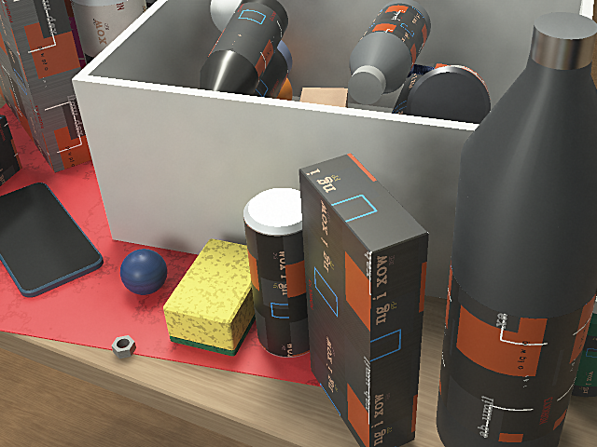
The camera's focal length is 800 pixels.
Query: Which of these two is further from the camera: the box near [364, 299], the spot at pixel [226, 408]?
Result: spot at pixel [226, 408]
Query: Which of these two is further from the camera: the phone near [36, 239], the can near [450, 95]?
Result: phone
Query: Which of these two is further from the camera: the spot at pixel [15, 316], the spot at pixel [294, 35]?
Result: spot at pixel [294, 35]
Query: Which of these two is further from the camera: the spot at pixel [261, 223], the spot at pixel [291, 31]?
Result: spot at pixel [291, 31]
Query: Which of these two is further from the camera: the spot at pixel [75, 79], the spot at pixel [457, 413]?
Result: spot at pixel [75, 79]
